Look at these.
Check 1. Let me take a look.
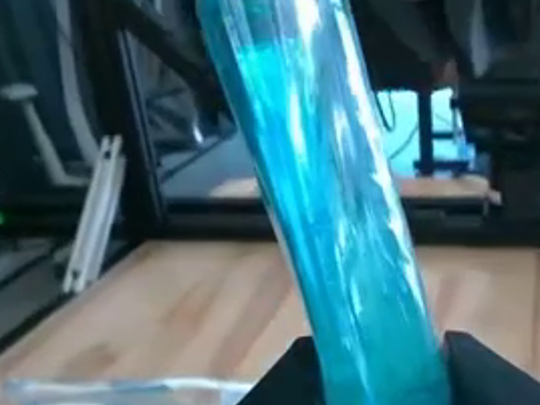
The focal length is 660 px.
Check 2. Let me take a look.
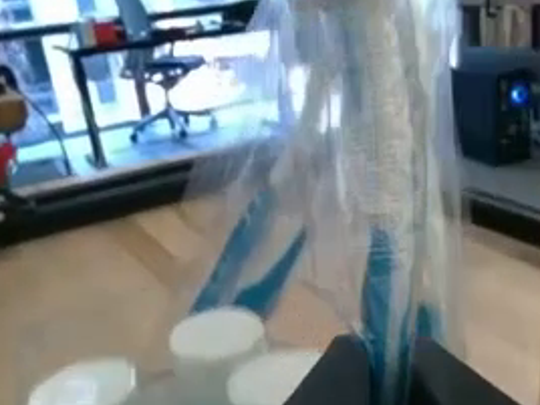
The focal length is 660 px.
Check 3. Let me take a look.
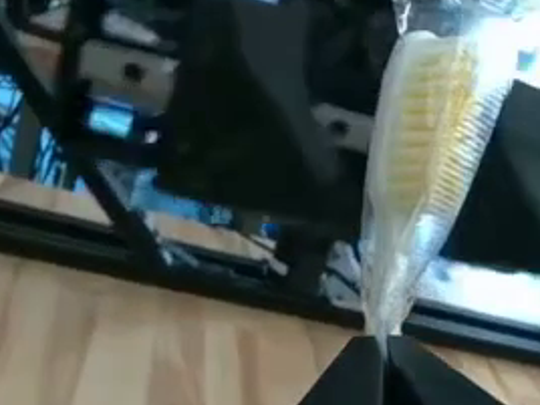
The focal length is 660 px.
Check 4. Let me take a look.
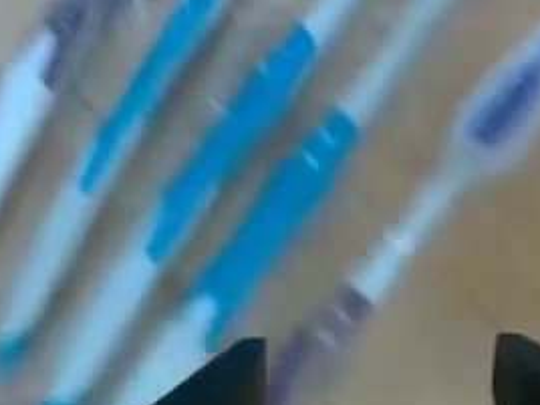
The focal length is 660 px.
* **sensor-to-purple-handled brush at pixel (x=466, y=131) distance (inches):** 5.6
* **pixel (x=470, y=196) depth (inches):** 5.7
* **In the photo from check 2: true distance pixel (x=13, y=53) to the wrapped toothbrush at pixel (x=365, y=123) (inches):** 172.6
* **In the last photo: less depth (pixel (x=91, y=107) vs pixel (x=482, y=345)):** pixel (x=482, y=345)
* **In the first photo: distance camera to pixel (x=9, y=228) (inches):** 30.1
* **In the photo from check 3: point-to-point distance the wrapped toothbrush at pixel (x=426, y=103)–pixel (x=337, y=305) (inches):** 20.9
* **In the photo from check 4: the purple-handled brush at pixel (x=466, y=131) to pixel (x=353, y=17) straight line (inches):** 1.4
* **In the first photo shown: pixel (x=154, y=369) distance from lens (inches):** 17.4
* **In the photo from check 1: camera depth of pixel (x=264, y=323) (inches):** 18.8
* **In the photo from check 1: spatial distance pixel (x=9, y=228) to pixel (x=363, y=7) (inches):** 25.2
